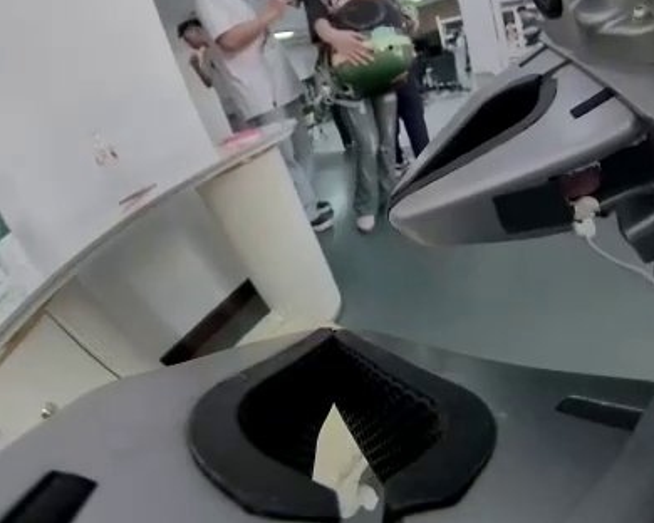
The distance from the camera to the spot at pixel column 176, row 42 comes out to 76.5 inches.
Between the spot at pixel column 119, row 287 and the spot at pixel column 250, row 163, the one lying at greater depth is the spot at pixel column 119, row 287.
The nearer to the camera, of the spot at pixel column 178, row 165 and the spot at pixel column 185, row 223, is the spot at pixel column 178, row 165.
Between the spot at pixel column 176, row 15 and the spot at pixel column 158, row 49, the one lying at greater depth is the spot at pixel column 176, row 15.
